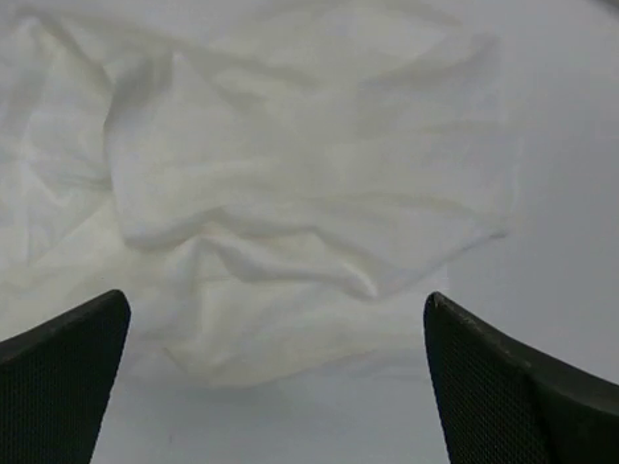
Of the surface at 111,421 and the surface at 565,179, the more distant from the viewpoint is the surface at 565,179.
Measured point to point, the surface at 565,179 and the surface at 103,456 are 18.3 inches apart.
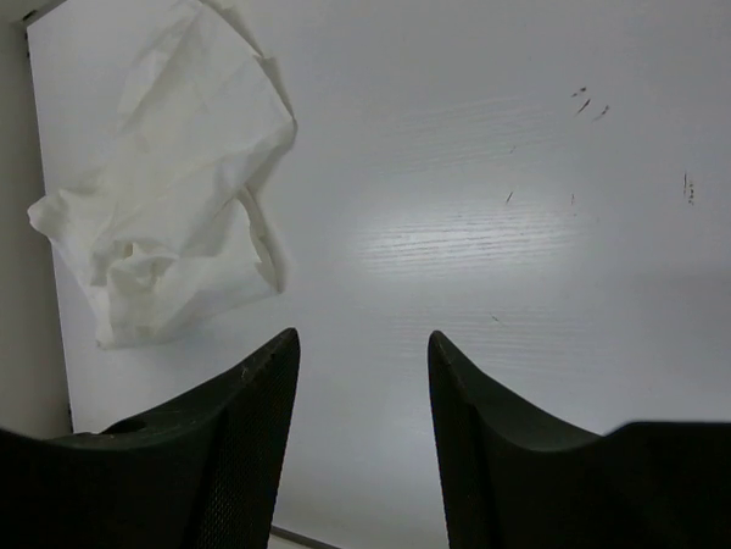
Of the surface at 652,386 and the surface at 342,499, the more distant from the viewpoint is the surface at 342,499.
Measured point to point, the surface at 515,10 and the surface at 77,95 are 25.0 inches apart.
